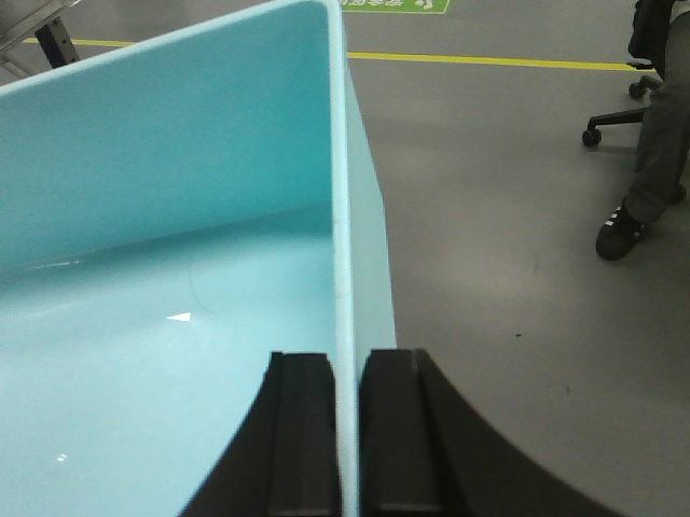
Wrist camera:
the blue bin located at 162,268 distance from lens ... 27.1 cm
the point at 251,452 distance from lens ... 8.4 cm
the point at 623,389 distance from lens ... 105.1 cm
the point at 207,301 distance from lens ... 25.2 cm
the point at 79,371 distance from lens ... 25.0 cm
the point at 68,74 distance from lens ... 21.3 cm
